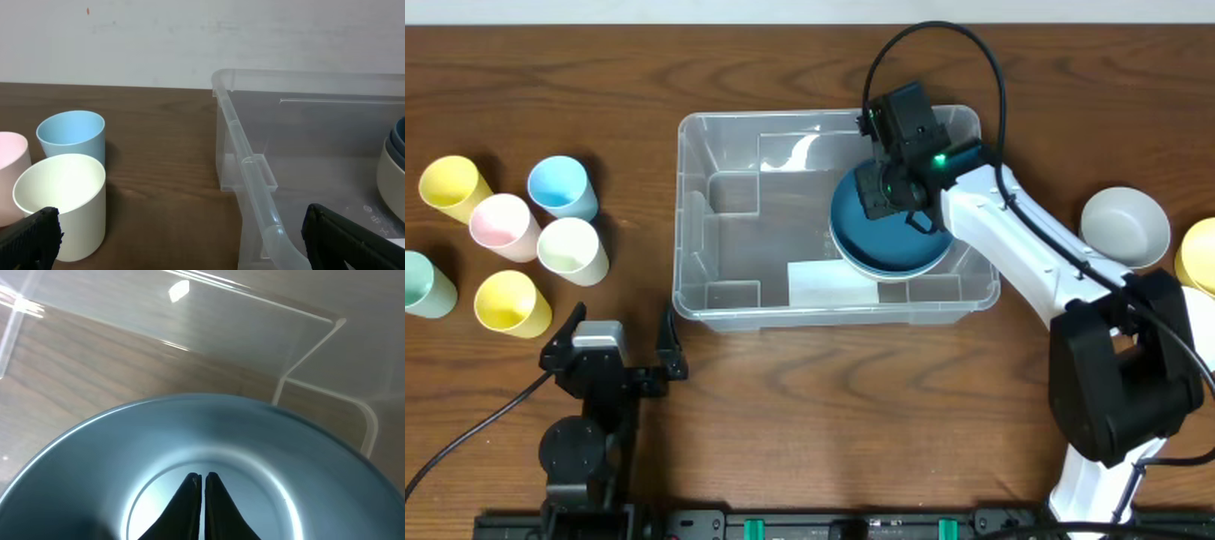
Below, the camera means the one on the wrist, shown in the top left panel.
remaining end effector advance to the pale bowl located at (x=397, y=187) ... 5.8 in
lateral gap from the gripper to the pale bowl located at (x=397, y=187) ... Right by 9.4 in
